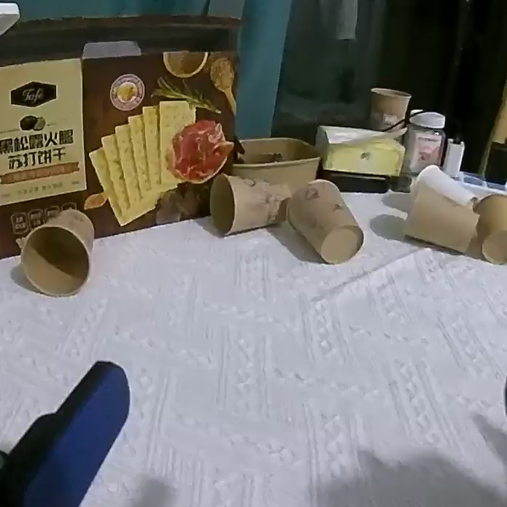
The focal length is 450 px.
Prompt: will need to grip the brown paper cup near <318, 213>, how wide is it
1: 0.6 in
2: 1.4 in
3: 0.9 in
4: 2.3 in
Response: 4

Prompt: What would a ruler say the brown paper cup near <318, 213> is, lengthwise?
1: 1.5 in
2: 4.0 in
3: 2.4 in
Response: 2

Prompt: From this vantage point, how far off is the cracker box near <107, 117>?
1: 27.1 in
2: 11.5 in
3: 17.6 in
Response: 3

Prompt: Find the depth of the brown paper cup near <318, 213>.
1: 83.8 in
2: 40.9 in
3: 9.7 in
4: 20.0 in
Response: 4

